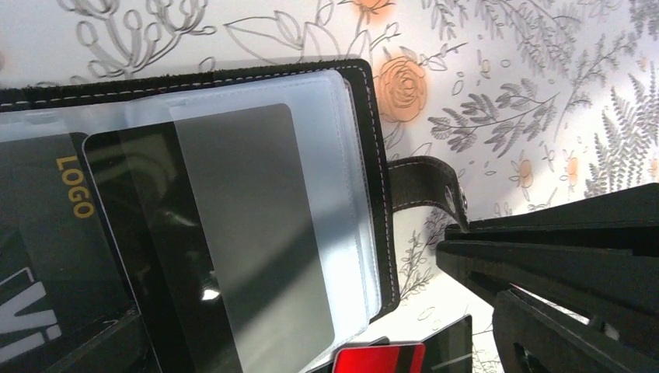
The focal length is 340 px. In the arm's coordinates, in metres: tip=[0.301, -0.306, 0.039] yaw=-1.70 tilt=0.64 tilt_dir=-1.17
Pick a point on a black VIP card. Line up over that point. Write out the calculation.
Black VIP card: at (62, 293)
Where the gripper would land: (305, 283)
Offset right in the image ≈ -0.064 m
Offset up in the image ≈ 0.011 m (as if seen from straight overhead; perspective puts the point's pixel below the landing spot)
Image right, in the arm's axes = (cos(yaw), sin(yaw)) = (cos(-1.70), sin(-1.70)) = (-0.129, -0.992)
Image up, in the arm's axes = (-sin(yaw), cos(yaw)) = (0.992, -0.129)
Move = offset right × image right + offset up × image up = -0.064 × (-0.129, -0.992) + 0.011 × (0.992, -0.129) = (0.019, 0.062) m
Goal = tip + move = (0.301, -0.306) + (0.019, 0.062) = (0.320, -0.244) m
Length of the move = √(0.019² + 0.062²) = 0.065 m
Lined up before the move (within 0.02 m)? 0.065 ≥ 0.02, so no
